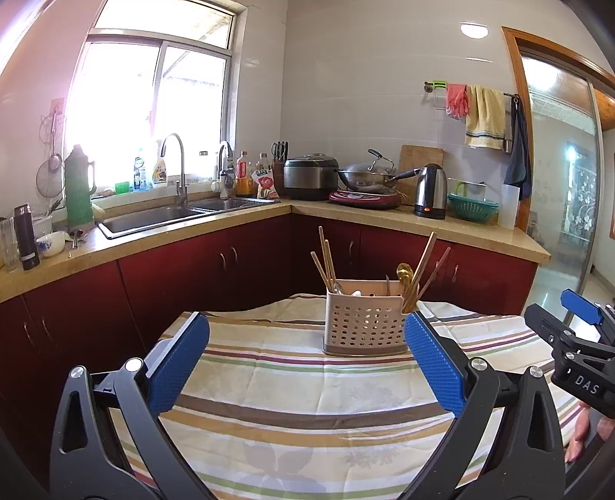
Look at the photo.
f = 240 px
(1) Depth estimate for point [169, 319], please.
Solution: 26.4 in
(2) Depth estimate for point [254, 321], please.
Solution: 21.8 in
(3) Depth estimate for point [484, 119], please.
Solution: 32.8 in
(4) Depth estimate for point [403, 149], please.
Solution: 49.0 in
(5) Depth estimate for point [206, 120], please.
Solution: 51.6 in
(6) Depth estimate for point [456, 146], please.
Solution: 42.1 in
